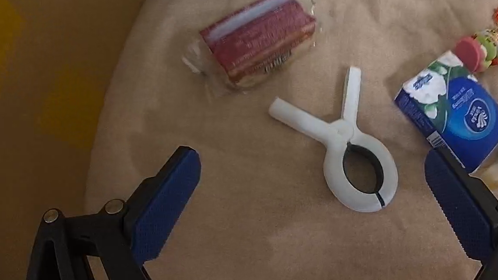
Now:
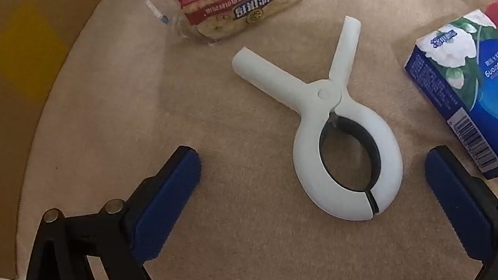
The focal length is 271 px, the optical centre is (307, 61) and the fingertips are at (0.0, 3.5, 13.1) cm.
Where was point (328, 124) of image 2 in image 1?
[346, 151]
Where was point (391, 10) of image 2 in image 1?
[382, 51]
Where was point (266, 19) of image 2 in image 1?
[286, 67]
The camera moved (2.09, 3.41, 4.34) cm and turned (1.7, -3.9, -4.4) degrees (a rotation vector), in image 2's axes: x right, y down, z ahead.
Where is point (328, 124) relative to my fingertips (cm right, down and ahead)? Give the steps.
Same point in image 1: (346, 151)
Lens distortion: too large to triangulate
Depth ≈ 11.1 cm
Right of the camera = (x − centre x) × depth / focal length = (328 − 307) × 11.1 / 271 = 0.9 cm
Down from the camera = (y − centre y) × depth / focal length = (124 − 61) × 11.1 / 271 = 2.6 cm
From the fingertips = (right, down, depth) − fingertips = (0.9, 2.6, 11.1) − (0.0, 3.5, 13.1) = (0.9, -0.9, -2.0) cm
Is that point where the fingertips would close? maybe
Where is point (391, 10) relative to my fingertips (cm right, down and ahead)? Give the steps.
Same point in image 1: (382, 51)
Lens distortion: small
Without the rotation = (382, 51) rotated by (-1.7, 3.9, 4.4) degrees = (402, 66)
Parallax in y = 66 − 10 = 56 px
Pixels from centre = 66 − 61 = 5 px
Depth = (focal length × move down − pixels from centre × move ahead) / parallax = (271 × 3.41 − 5 × 4.34) / 56 = (924.11 − 21.7) / 56 = 902.41 / 56 = 16.1 cm
Right of the camera ≈ 5.2 cm
Down from the camera ≈ -3.2 cm
From the fingertips = (right, down, depth) − fingertips = (5.2, -3.2, 16.1) − (0.0, 3.5, 13.1) = (5.2, -6.7, 3.0) cm
Is that point where the fingertips would close? no
